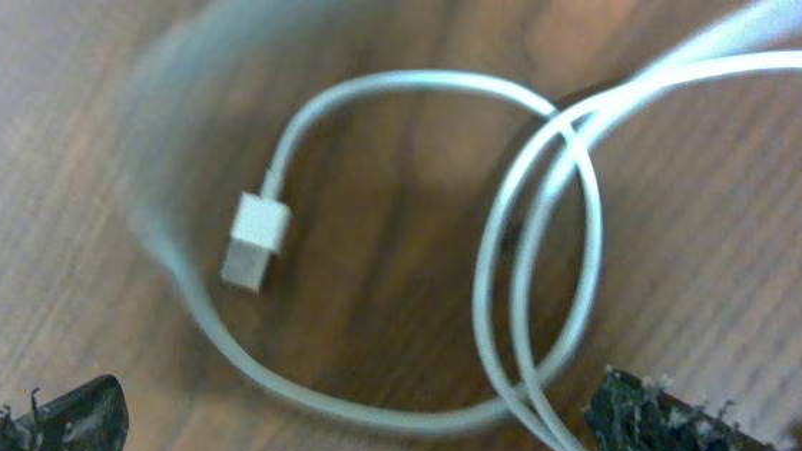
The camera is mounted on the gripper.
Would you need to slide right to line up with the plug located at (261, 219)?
no
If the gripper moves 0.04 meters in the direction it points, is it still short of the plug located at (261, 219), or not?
yes
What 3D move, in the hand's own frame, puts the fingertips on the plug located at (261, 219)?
0.026 meters left, then 0.025 meters up, then 0.054 meters forward
